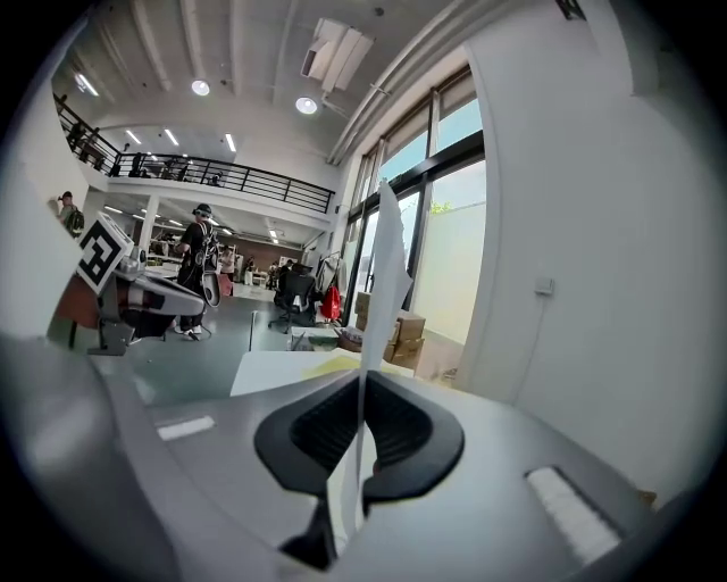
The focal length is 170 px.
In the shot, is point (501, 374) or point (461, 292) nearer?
point (501, 374)

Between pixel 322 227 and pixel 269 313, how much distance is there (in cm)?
273.7

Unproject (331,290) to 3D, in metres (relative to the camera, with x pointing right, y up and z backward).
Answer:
(-0.634, -0.113, -3.053)

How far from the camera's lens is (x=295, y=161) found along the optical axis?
416.5 centimetres

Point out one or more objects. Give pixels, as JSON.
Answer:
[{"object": "sheet", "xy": [385, 285]}]

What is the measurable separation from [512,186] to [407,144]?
2487mm

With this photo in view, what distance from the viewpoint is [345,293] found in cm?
342.3

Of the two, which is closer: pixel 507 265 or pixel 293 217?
pixel 507 265

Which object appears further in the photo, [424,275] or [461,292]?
[424,275]

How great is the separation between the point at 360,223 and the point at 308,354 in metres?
3.06

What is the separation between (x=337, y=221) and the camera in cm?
400.5

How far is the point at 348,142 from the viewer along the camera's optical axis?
12.154 feet

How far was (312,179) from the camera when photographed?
4465 mm

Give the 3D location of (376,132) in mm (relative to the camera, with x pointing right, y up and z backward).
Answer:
(238, 3448, -3119)

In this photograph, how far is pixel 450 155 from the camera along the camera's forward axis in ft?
4.78

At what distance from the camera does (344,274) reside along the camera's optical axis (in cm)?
334.4

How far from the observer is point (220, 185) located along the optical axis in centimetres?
343.2

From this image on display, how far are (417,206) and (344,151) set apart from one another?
3.71m
